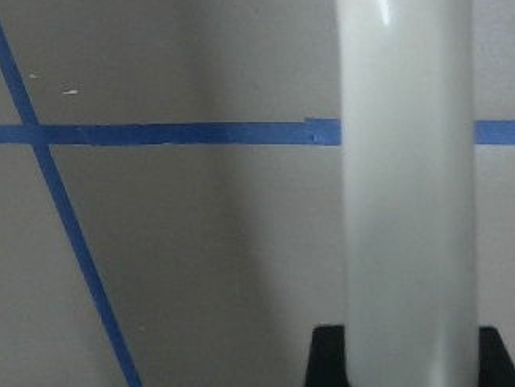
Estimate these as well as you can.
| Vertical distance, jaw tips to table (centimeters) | 11 |
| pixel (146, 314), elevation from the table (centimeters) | 0 |
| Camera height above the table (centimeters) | 23 |
